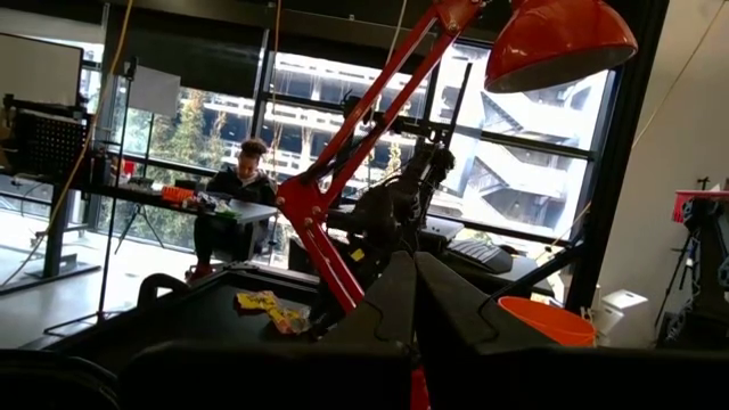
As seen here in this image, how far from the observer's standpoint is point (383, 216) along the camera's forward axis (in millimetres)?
566

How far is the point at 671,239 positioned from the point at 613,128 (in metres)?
3.168

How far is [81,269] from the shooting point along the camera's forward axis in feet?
8.795

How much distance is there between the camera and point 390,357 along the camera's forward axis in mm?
38

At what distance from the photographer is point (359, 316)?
68mm

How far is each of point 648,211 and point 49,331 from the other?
4221 mm

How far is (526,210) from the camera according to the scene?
323.9cm

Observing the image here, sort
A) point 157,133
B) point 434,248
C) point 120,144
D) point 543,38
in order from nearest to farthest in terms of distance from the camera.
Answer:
point 543,38 < point 434,248 < point 120,144 < point 157,133

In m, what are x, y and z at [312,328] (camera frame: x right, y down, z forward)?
(-0.093, 0.201, 0.619)

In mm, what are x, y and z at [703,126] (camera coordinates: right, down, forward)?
(2678, -651, 2915)

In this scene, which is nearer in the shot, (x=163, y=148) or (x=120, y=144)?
(x=120, y=144)

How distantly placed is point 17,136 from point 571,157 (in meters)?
3.814

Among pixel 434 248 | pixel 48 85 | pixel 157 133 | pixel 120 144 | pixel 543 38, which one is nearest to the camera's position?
pixel 543 38

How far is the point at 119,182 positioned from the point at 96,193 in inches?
4.97

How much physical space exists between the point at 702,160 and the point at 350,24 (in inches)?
121.08

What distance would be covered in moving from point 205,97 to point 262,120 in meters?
0.557

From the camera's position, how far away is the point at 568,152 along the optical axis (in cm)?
313.9

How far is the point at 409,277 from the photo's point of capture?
0.284 ft

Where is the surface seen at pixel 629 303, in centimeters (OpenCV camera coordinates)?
(212.7, 77.2, 297.1)

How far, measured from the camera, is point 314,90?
127.20 inches

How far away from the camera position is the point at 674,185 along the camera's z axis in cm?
299.6

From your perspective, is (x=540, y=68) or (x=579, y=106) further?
(x=579, y=106)
